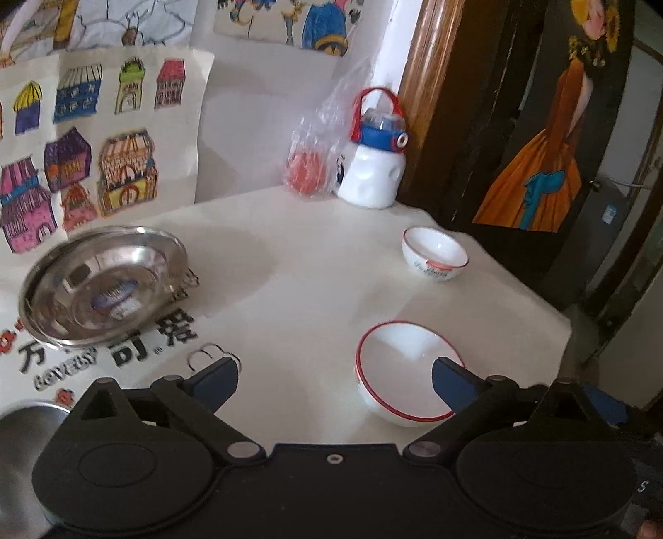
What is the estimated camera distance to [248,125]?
1.302 ft

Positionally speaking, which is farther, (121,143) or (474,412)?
(121,143)

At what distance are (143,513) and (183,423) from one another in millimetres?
33

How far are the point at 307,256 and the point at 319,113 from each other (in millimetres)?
217

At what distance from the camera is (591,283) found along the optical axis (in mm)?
1719

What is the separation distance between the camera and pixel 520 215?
2.876ft

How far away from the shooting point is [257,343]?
247 mm

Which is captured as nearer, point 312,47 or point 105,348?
point 105,348

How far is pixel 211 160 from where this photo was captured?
0.388m

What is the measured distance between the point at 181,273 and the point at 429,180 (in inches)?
21.31

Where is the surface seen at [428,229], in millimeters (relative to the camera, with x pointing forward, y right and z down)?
(401, 126, -76)

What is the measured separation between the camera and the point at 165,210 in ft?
1.201

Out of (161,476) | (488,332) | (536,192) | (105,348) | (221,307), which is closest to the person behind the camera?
(161,476)

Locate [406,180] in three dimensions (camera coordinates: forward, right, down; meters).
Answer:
(0.552, 0.136, -0.198)

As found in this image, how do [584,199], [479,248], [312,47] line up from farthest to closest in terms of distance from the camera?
[584,199] → [479,248] → [312,47]

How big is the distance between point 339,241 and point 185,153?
240mm

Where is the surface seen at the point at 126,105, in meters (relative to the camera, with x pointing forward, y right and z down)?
(0.249, -0.238, -0.207)

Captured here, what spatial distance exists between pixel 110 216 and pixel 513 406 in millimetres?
427

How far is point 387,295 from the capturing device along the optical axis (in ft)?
1.086

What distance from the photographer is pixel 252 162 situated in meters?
0.444

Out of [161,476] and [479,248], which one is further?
[479,248]

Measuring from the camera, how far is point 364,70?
400 millimetres

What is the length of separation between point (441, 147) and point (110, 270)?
602mm
